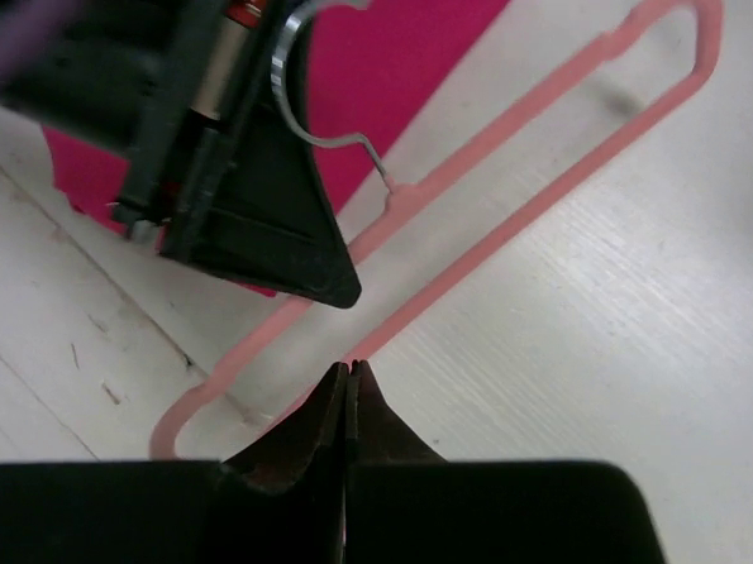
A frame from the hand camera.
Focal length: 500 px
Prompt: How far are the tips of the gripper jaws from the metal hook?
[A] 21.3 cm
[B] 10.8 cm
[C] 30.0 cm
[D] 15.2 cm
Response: [B]

